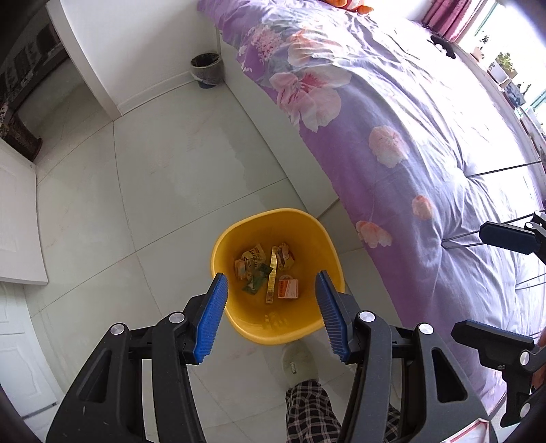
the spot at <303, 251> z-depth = 20 in
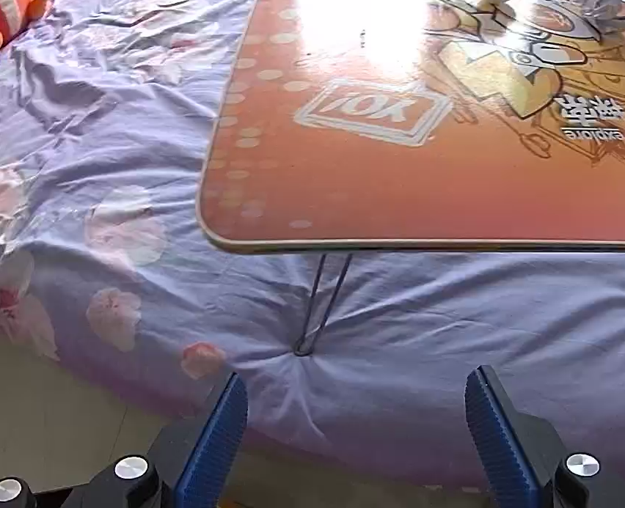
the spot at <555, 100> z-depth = 11 in
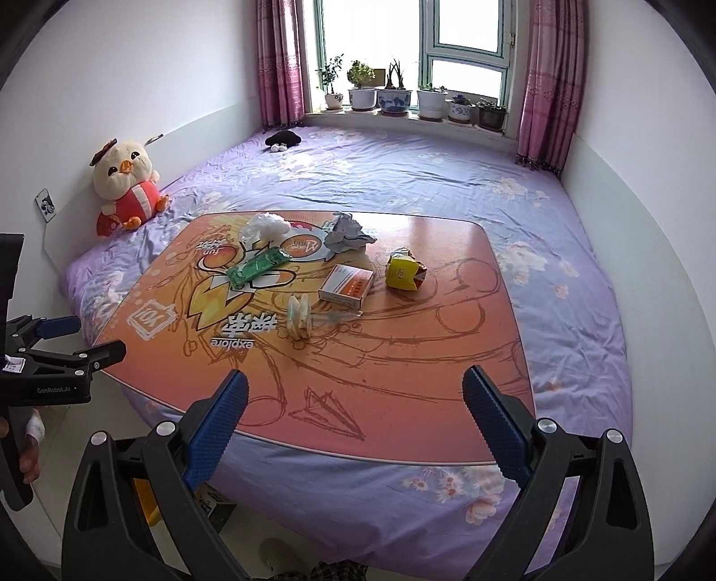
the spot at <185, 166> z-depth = 52 in
